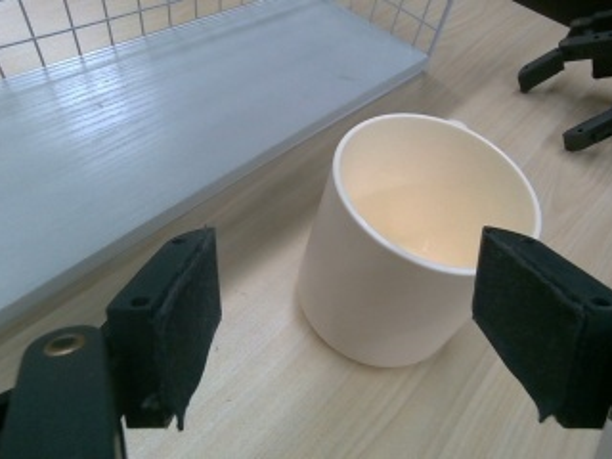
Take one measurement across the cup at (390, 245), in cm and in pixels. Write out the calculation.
True span ≈ 11.4 cm
Opposite edges: (317, 331), (482, 138)
Span in the image = √((482 - 317)² + (331 - 138)²) = 254 px
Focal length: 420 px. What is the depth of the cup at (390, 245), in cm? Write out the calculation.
Depth = focal length × true span / span in the image = 420 × 11.4 / 254 = 18.9 cm
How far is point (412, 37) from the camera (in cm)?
42.2
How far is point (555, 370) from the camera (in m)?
0.071
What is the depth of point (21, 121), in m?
0.244
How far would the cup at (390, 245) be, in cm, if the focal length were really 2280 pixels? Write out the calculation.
Depth = focal length × true span / span in the image = 2280 × 11.4 / 254 = 102.3 cm
